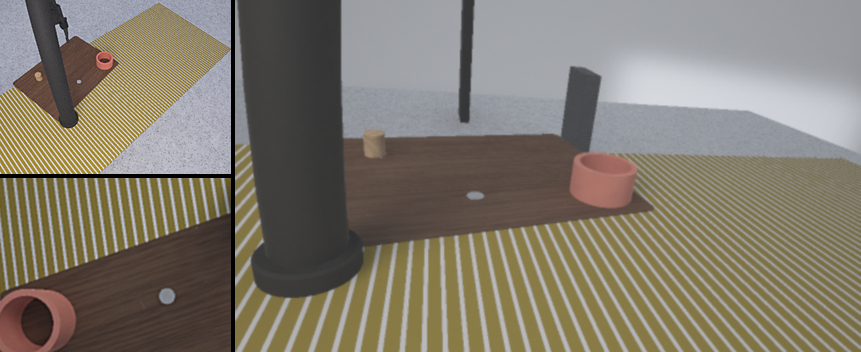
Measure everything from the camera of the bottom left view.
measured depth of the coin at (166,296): 14.2in
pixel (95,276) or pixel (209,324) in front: Pixel (209,324)
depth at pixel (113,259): 15.4in
